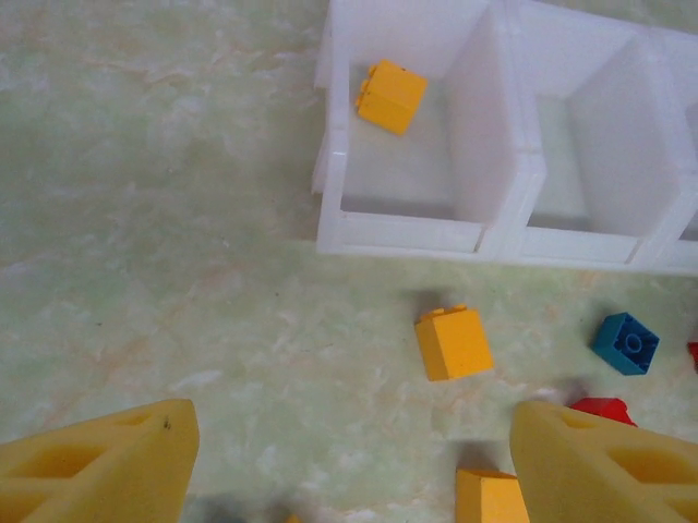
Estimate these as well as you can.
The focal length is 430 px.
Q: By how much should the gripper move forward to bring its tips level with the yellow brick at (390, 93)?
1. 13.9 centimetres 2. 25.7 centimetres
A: 2
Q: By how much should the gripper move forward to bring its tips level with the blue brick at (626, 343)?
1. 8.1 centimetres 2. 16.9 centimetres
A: 2
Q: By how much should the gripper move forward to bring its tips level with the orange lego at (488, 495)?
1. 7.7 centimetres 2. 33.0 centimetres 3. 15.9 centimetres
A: 1
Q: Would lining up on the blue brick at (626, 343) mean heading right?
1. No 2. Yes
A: 2
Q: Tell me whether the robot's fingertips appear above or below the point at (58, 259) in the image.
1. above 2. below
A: 2
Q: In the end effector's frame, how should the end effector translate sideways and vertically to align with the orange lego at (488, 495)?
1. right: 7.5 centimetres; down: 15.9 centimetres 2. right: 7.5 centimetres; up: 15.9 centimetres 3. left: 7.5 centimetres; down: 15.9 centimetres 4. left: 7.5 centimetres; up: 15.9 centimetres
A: 1
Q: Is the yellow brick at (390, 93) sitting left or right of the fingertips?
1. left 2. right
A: 2
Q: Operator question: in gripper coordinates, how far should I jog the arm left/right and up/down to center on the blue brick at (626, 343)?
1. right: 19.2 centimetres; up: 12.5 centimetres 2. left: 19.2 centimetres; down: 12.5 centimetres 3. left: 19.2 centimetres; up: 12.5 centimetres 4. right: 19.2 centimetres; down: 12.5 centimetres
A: 4
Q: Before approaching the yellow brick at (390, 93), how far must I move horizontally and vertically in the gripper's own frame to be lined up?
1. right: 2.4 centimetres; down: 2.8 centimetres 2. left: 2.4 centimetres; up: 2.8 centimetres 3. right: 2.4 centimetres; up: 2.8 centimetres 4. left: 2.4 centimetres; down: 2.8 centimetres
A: 3
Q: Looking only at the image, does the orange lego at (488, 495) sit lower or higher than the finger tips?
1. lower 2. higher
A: 1
